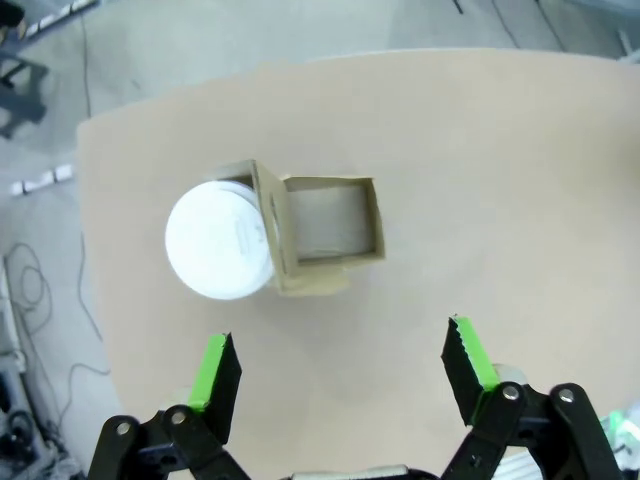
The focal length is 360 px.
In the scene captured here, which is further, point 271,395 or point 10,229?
point 10,229

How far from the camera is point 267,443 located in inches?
17.27

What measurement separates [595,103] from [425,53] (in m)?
0.295

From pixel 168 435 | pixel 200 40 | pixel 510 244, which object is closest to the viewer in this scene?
pixel 168 435

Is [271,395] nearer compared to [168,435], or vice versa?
[168,435]

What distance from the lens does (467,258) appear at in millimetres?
432

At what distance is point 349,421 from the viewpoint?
1.432 feet

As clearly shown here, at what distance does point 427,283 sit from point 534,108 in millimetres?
296

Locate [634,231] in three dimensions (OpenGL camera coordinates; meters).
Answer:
(0.505, 0.022, -0.425)

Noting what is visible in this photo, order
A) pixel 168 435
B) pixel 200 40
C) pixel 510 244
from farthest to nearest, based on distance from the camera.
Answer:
pixel 200 40 > pixel 510 244 > pixel 168 435

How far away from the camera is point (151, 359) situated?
0.440 m

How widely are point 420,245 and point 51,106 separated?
73.13 inches

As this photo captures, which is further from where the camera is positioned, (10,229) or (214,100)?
(10,229)

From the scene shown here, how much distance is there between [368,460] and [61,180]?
1.679m

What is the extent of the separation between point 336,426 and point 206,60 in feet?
4.711

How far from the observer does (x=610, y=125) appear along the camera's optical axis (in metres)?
0.424

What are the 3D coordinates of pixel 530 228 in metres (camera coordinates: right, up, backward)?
(0.281, 0.022, -0.430)

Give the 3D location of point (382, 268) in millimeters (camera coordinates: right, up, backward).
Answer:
(75, -28, -434)

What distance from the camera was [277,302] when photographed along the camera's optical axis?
0.436 meters

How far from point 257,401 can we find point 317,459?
11.9cm

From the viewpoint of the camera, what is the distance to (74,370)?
1.370m

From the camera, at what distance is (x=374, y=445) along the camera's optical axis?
43.7 centimetres

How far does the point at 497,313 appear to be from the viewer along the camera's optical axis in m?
0.432
